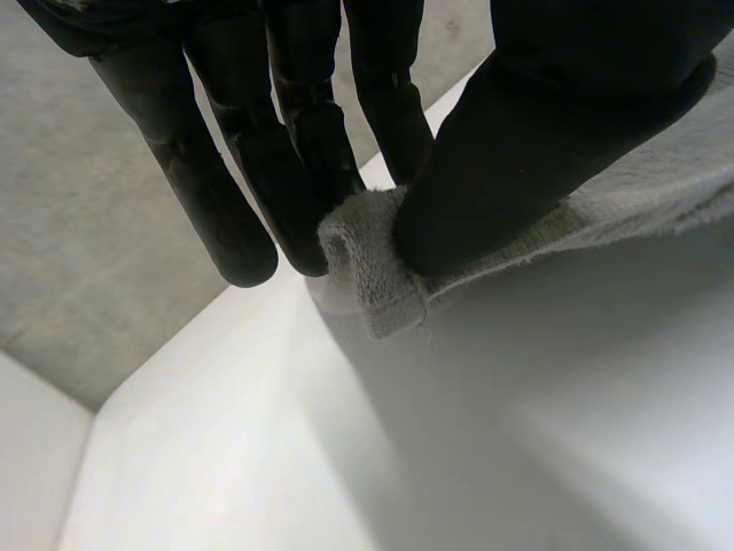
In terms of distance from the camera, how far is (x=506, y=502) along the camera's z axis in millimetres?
179

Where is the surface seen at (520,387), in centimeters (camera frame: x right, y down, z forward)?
(7.2, 5.1, 21.3)

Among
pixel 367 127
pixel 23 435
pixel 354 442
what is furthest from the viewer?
pixel 367 127

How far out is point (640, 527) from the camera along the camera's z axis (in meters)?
0.146

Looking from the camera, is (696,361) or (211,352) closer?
(696,361)

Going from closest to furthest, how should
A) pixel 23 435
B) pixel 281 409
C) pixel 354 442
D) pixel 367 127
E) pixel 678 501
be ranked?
pixel 678 501, pixel 354 442, pixel 281 409, pixel 23 435, pixel 367 127

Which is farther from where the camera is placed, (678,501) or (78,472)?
(78,472)

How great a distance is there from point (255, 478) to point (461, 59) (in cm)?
68.6

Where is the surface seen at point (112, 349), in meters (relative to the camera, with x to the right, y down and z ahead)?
(-0.354, 0.098, 0.621)

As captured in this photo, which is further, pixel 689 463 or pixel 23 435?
pixel 23 435

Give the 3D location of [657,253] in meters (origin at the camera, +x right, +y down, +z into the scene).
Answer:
(0.144, -0.013, 0.222)

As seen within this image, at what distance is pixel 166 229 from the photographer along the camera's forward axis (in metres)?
0.611

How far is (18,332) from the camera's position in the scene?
0.571 meters

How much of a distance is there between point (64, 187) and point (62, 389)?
0.888ft

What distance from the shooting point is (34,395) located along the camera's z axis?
545mm

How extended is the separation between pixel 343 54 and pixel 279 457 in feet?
1.865

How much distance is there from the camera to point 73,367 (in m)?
0.606

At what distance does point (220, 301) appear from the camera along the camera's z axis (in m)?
0.631

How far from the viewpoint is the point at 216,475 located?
322 millimetres

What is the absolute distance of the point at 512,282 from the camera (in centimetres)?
27.2

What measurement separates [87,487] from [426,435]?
0.409 m

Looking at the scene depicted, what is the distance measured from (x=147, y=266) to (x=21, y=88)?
0.245m

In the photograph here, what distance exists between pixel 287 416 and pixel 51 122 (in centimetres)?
47.9
